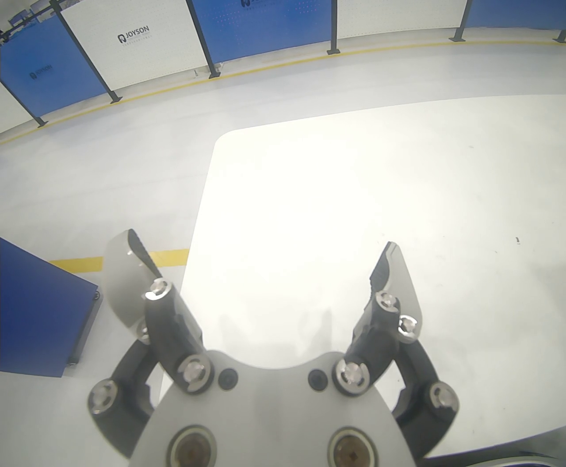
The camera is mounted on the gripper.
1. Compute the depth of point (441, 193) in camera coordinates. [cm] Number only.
33
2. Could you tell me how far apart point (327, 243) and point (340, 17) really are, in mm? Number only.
3036
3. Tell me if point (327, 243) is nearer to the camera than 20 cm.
no
